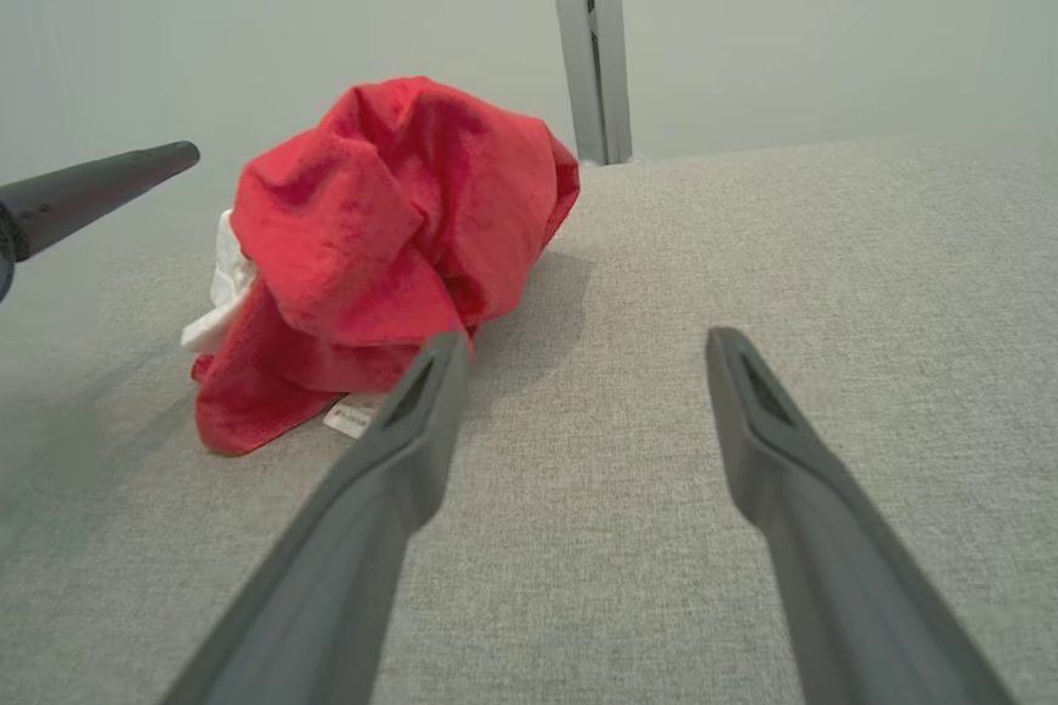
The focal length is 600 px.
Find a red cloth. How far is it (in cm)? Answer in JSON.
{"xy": [404, 205], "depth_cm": 19.3}
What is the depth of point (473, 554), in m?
0.198
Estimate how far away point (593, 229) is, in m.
0.356
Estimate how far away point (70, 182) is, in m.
0.240
